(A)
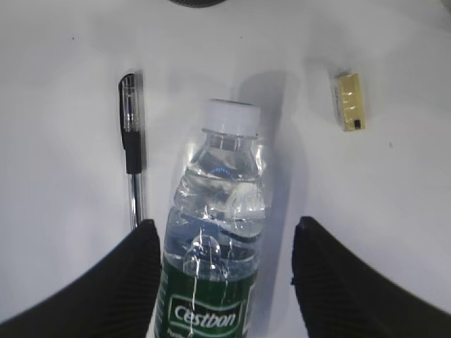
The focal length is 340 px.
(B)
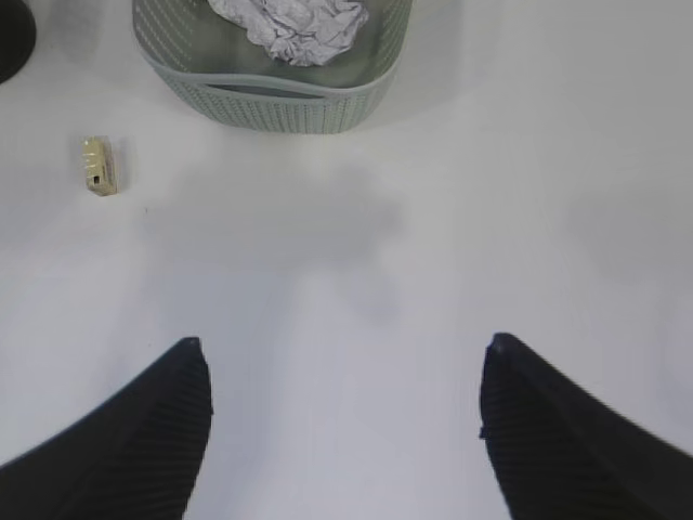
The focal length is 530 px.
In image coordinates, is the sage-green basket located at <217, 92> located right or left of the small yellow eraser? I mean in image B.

Right

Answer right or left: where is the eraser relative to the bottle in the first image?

Right

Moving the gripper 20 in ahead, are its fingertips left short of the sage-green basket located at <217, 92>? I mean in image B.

No

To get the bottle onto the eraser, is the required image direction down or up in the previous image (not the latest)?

Up

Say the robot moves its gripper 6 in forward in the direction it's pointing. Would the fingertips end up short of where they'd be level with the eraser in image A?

No

